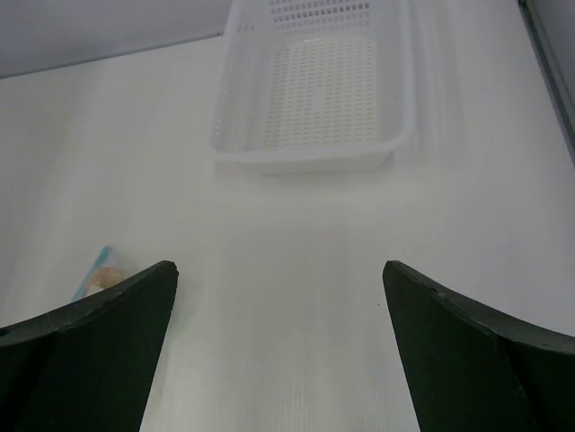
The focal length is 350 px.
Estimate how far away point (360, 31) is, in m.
0.60
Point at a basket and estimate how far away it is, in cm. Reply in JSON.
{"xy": [316, 94], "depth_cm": 57.1}
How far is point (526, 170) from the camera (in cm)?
44.6
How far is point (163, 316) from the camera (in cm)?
13.3
